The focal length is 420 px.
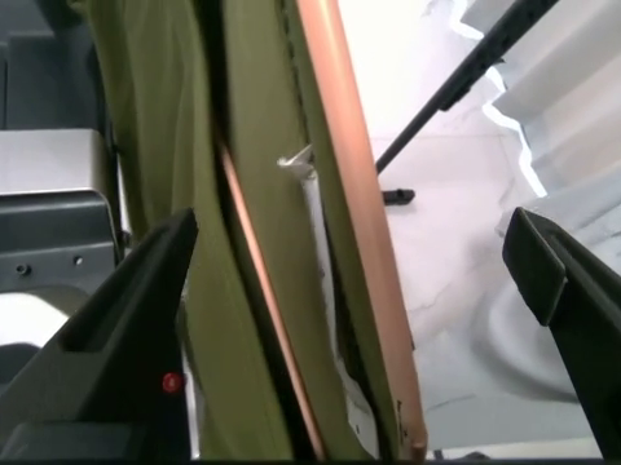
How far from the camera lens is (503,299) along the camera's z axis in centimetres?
59.6

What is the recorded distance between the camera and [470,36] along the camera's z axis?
155.9cm

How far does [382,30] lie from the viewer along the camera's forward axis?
145.8cm

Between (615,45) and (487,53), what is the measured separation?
77.6cm

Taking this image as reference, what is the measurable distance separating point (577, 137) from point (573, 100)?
121 mm

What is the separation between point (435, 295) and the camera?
45.99 inches

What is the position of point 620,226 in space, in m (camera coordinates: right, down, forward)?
(0.376, -0.007, 0.489)

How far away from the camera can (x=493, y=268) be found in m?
1.248

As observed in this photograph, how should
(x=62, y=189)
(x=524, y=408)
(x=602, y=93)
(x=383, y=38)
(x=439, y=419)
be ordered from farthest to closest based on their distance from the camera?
1. (x=383, y=38)
2. (x=602, y=93)
3. (x=439, y=419)
4. (x=524, y=408)
5. (x=62, y=189)

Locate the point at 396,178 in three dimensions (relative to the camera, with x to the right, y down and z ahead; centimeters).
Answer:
(26.5, -16.5, 126.8)

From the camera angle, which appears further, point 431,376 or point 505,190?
point 505,190

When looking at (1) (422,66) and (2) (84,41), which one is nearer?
(2) (84,41)

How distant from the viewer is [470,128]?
55.70 inches

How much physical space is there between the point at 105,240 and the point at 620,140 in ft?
4.320

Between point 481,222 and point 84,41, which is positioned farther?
point 481,222

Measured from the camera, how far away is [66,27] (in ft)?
1.100

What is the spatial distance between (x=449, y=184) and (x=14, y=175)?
3.994 ft

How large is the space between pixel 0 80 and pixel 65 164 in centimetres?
8.5

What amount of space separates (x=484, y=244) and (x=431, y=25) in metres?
0.858

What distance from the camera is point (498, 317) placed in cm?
58.0

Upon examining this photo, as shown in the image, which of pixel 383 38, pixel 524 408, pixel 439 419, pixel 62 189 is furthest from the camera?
pixel 383 38

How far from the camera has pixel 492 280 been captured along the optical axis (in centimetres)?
123.2

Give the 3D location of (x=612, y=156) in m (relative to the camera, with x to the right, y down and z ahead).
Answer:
(0.849, -0.213, 1.133)
